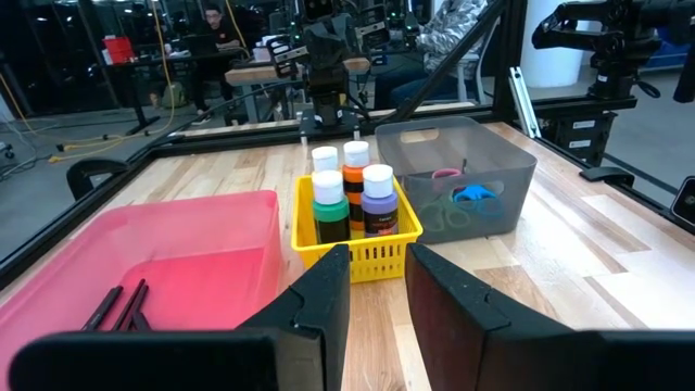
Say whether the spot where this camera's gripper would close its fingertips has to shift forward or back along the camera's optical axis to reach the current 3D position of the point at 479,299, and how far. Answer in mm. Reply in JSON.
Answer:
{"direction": "back", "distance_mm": 40}

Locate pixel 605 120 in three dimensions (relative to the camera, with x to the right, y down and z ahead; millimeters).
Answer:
(543, -168, 739)

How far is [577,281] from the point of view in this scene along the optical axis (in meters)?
0.311

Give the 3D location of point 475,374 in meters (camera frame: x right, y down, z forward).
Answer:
(0.022, 0.031, 0.061)

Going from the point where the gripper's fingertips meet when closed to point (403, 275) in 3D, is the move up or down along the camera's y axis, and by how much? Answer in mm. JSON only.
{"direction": "down", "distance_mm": 53}

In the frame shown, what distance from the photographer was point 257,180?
1.888 feet

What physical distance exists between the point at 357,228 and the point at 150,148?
0.572 m

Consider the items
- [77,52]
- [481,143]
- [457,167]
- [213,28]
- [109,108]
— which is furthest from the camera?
[109,108]

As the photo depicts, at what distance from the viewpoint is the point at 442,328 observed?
0.249 feet

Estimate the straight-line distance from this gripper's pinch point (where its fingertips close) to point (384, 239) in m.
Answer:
0.193

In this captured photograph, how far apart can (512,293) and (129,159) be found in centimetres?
68.1

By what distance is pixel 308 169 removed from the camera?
0.594 meters

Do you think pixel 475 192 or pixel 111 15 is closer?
pixel 475 192

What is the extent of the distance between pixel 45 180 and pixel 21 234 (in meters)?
1.070

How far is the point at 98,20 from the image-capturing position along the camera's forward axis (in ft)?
13.131

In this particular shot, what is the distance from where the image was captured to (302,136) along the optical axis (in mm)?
712

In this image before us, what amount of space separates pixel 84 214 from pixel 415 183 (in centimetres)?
48.4

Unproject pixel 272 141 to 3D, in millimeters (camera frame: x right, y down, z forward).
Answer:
(-161, -118, 728)

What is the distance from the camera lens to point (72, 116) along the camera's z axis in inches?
184.59

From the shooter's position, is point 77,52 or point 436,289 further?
point 77,52

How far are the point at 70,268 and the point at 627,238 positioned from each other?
0.537 metres

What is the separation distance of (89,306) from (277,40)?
0.401m

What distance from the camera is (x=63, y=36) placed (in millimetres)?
4251

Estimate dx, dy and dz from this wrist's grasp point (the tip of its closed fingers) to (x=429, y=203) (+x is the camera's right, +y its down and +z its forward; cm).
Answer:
(6.9, -1.4, 24.0)

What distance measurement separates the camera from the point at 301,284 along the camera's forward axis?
7.5 cm

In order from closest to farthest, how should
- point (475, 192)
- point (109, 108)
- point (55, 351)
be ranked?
point (55, 351) < point (475, 192) < point (109, 108)

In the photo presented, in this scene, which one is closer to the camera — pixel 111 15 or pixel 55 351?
pixel 55 351
